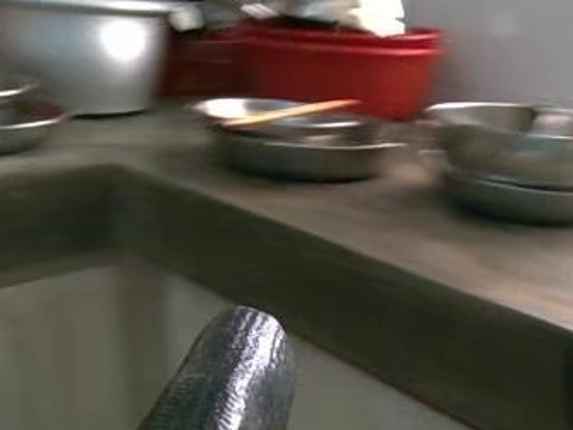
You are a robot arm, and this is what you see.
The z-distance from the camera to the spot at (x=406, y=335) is 0.39 metres.
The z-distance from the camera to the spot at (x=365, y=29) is 0.83 metres.
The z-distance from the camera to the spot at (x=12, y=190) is 0.54 metres.
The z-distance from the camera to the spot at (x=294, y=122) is 0.58 metres.
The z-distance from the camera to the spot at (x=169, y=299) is 0.62 metres.
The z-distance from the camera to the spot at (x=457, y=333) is 0.36 metres.
